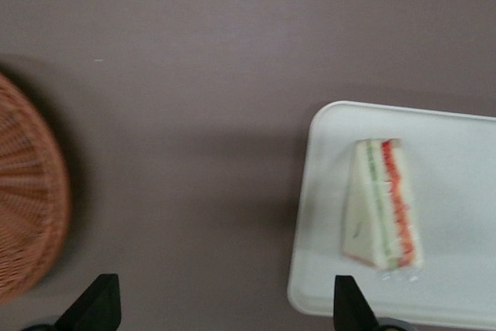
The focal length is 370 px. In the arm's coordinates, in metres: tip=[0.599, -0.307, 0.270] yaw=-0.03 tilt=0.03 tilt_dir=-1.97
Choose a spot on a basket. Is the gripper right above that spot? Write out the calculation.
Basket: pixel (1, 187)
Where the gripper would land: (248, 163)
Offset right in the picture ≈ -0.283 m
Offset up in the picture ≈ -0.023 m
Picture right, in the arm's axes = (cos(yaw), sin(yaw)) = (cos(-0.03), sin(-0.03)) = (1.000, -0.030)
Picture up, in the arm's axes = (-sin(yaw), cos(yaw)) = (0.030, 1.000)
Move = offset right × picture right + offset up × picture up = -0.283 × (1.000, -0.030) + (-0.023) × (0.030, 1.000) = (-0.284, -0.015) m
Target = tip + move = (0.599, -0.307) + (-0.284, -0.015) = (0.315, -0.322) m
Length of the move = √((-0.284)² + (-0.015)²) = 0.284 m
Lined up (within 0.02 m)? 0.284 ≥ 0.02, so no
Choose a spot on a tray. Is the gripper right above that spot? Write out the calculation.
Tray: pixel (490, 243)
Where the gripper would land: (248, 163)
Offset right in the picture ≈ 0.294 m
Offset up in the picture ≈ -0.102 m
Picture right, in the arm's axes = (cos(yaw), sin(yaw)) = (cos(-0.03), sin(-0.03)) = (1.000, -0.030)
Picture up, in the arm's axes = (-sin(yaw), cos(yaw)) = (0.030, 1.000)
Move = offset right × picture right + offset up × picture up = 0.294 × (1.000, -0.030) + (-0.102) × (0.030, 1.000) = (0.291, -0.111) m
Target = tip + move = (0.599, -0.307) + (0.291, -0.111) = (0.890, -0.418) m
Length of the move = √(0.291² + (-0.111)²) = 0.311 m
Lined up (within 0.02 m)? 0.311 ≥ 0.02, so no
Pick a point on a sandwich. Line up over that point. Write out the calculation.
Sandwich: pixel (386, 205)
Where the gripper would land: (248, 163)
Offset right in the picture ≈ 0.139 m
Offset up in the picture ≈ -0.030 m
Picture right, in the arm's axes = (cos(yaw), sin(yaw)) = (cos(-0.03), sin(-0.03)) = (1.000, -0.030)
Picture up, in the arm's axes = (-sin(yaw), cos(yaw)) = (0.030, 1.000)
Move = offset right × picture right + offset up × picture up = 0.139 × (1.000, -0.030) + (-0.030) × (0.030, 1.000) = (0.138, -0.034) m
Target = tip + move = (0.599, -0.307) + (0.138, -0.034) = (0.737, -0.341) m
Length of the move = √(0.138² + (-0.034)²) = 0.142 m
Lined up already (within 0.02 m)? 0.142 ≥ 0.02, so no
